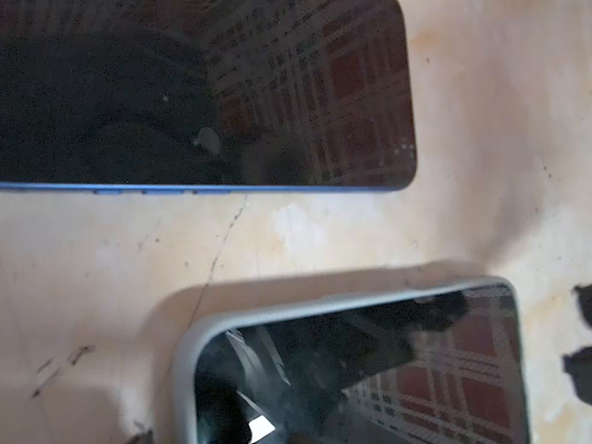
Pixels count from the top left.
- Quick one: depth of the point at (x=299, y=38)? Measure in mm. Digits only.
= 131
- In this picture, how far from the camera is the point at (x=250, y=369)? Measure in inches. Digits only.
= 4.2
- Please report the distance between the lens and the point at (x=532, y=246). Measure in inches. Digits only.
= 8.6
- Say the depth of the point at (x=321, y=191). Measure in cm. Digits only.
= 13.4
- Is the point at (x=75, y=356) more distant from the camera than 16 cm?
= No.
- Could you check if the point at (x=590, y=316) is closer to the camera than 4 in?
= No.
